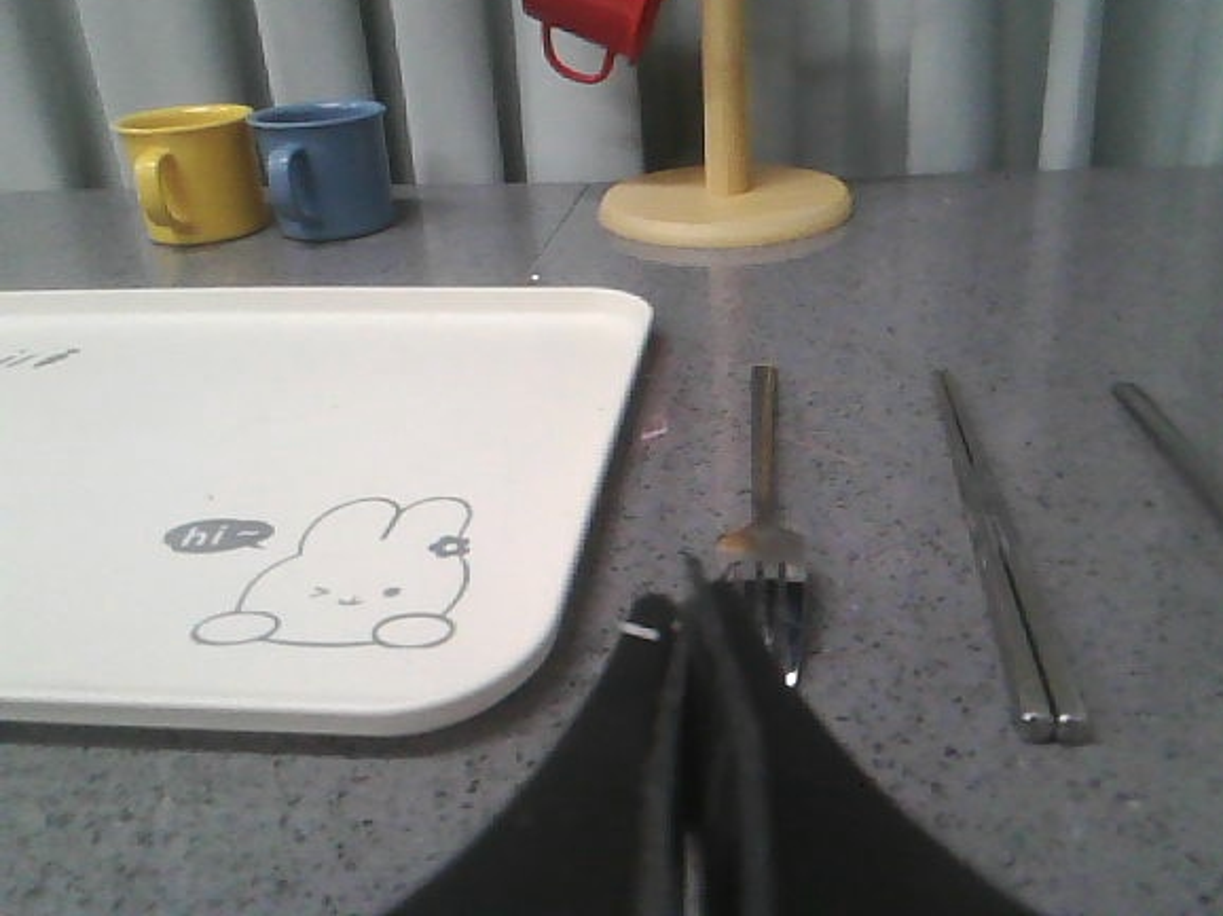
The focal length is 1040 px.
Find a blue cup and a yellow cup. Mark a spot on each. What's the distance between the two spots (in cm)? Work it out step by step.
Blue cup: at (322, 149), depth ≈ 57.7 cm
Yellow cup: at (195, 163), depth ≈ 58.3 cm
Gap in the image plane ≈ 7.3 cm
Depth gap = 58.3 - 57.7 = 0.6 cm
Straight-line distance = √(gap in the image plane² + depth gap²) = √(7.3² + 0.6²) = 7.3 cm
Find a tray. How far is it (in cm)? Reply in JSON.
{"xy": [293, 508], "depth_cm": 32.2}
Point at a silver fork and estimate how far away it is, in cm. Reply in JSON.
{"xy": [764, 555], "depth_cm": 26.1}
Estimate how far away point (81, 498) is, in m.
0.333
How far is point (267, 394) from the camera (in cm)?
40.0
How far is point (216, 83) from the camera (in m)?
0.711
